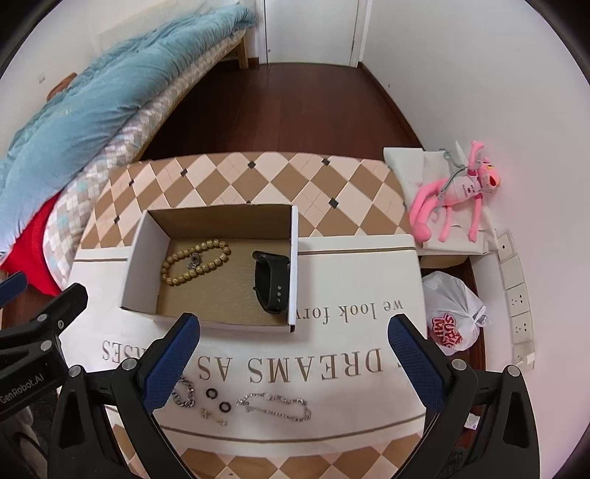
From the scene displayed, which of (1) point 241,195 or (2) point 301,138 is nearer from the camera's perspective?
(1) point 241,195

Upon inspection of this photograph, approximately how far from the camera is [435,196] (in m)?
0.65

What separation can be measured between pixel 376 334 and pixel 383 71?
181.3 cm

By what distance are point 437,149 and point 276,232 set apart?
99.9 centimetres

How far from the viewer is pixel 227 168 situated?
0.35m

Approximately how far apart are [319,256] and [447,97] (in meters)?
1.00

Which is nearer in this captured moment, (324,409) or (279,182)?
(324,409)

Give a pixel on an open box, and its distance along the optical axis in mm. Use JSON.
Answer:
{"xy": [144, 254], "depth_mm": 224}

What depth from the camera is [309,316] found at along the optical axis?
0.822 feet

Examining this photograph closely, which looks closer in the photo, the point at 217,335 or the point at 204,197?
the point at 217,335

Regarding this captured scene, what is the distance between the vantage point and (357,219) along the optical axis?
1.008ft

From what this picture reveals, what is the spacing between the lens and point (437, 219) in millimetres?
622

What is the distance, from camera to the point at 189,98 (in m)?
1.31

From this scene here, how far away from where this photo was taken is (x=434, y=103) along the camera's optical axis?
0.75 meters

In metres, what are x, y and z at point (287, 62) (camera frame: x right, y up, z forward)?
(-0.051, 1.799, 1.625)

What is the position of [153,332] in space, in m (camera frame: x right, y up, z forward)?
(-0.176, -0.103, 0.234)

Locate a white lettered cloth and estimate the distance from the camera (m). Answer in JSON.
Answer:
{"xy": [350, 279], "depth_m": 0.270}

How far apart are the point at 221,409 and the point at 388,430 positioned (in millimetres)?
195

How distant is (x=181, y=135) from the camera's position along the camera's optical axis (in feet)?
3.58
